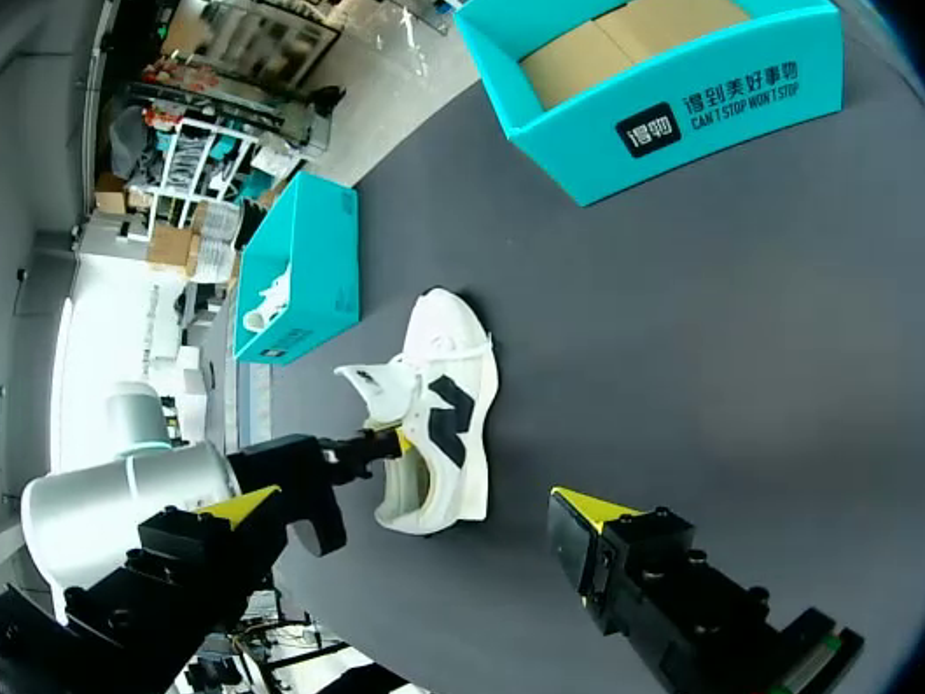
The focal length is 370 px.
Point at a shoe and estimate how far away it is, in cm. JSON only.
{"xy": [434, 392], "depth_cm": 39.6}
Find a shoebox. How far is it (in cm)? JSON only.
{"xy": [306, 236], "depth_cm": 60.3}
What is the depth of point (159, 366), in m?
3.374
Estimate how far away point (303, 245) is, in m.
0.594
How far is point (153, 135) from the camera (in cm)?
221.1
